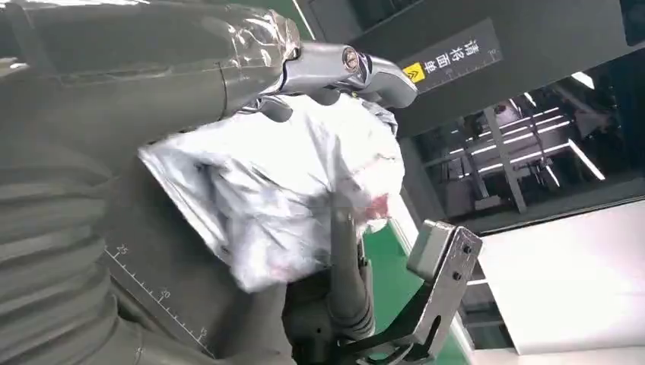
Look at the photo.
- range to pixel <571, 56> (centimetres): 33.8
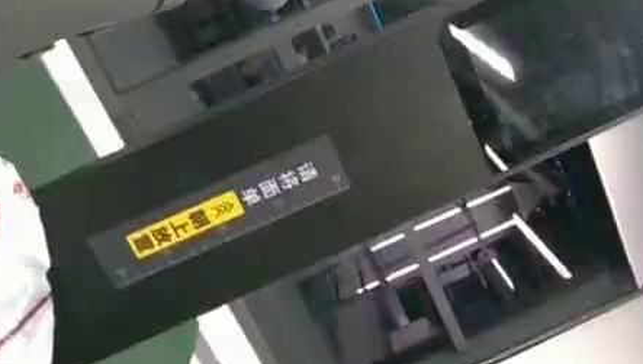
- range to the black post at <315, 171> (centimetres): 47.1
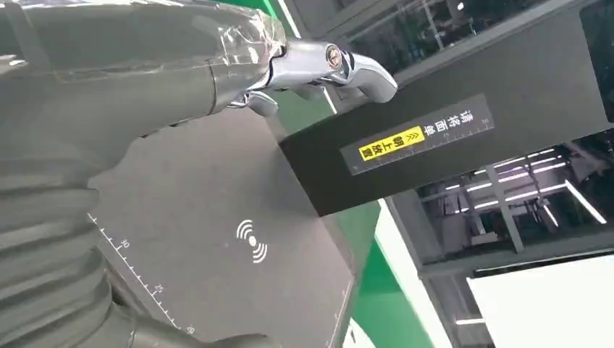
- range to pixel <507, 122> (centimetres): 37.2
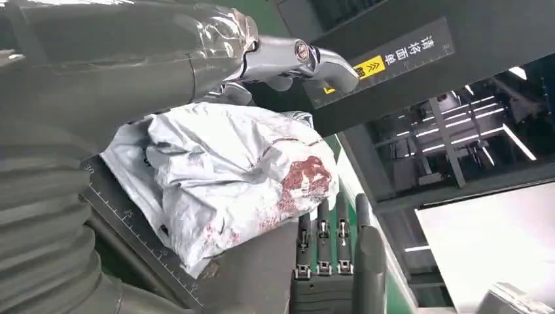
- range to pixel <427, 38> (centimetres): 34.7
